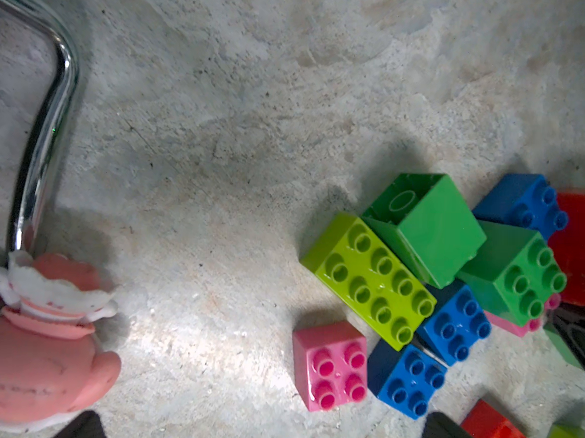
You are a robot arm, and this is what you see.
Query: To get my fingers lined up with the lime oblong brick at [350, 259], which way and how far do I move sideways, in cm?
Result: Laterally, the lime oblong brick at [350, 259] lies away from the gripper tips by 3.9 centimeters to the right.
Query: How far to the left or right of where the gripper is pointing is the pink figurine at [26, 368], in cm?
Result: The lateral move that lines the hand up with the pink figurine at [26, 368] is 7.7 centimeters to the left.
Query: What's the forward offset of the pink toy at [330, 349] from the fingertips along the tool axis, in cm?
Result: The remaining forward travel before the fingers are even with the pink toy at [330, 349] is 5.5 centimeters.
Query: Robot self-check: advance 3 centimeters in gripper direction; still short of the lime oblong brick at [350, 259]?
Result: yes
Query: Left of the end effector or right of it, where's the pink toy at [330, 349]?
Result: In the photo, the pink toy at [330, 349] is found to the right of the gripper.
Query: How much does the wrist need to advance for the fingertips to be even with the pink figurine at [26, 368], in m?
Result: The forward distance from the fingertips along the gripper's axis to the pink figurine at [26, 368] is 0.017 meters.
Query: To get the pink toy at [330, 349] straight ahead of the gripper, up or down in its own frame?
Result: To aim directly at the pink toy at [330, 349], the end effector must shift, in its own frame, down.
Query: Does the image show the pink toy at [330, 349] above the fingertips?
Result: Yes.
